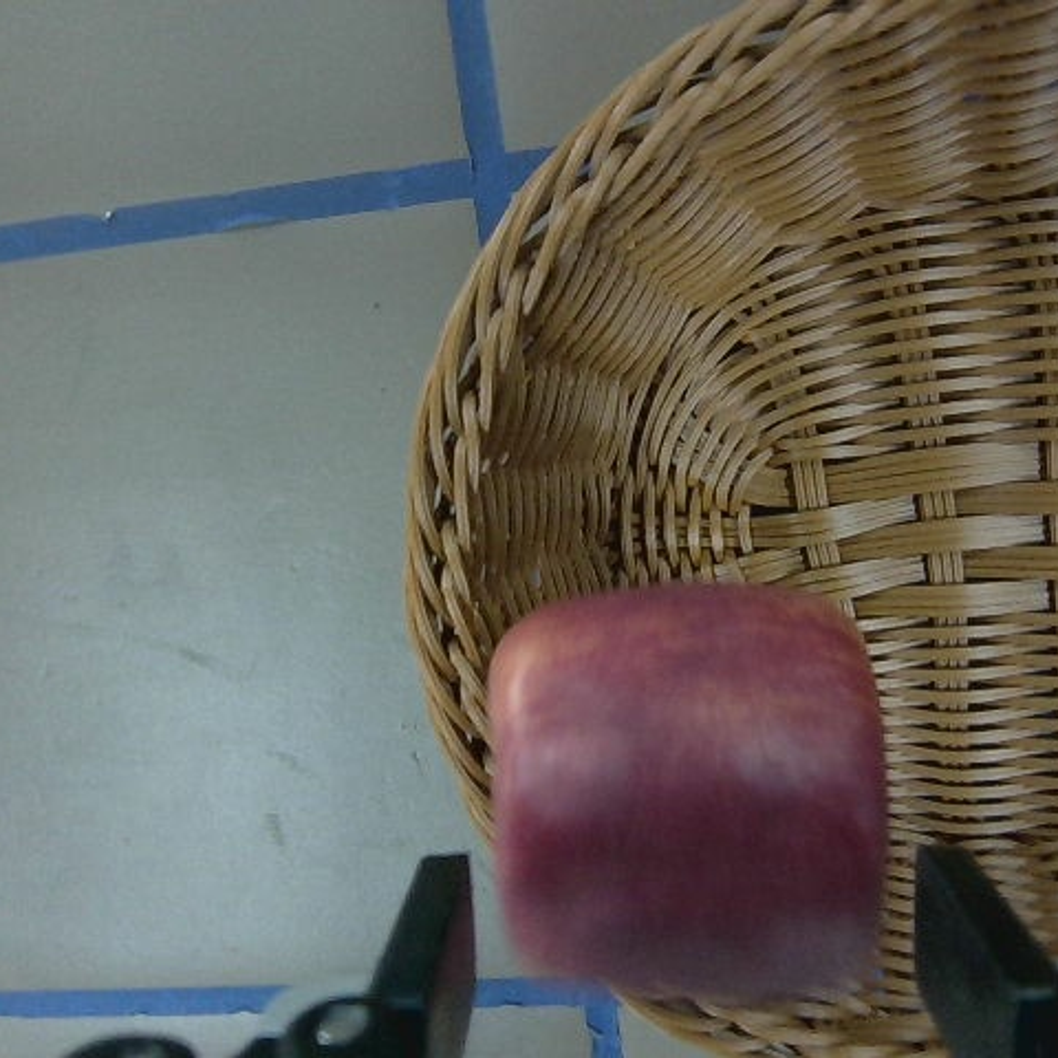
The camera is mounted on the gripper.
The camera sees the purplish-red apple at a depth of 0.175 m.
The purplish-red apple measures 0.069 m across.
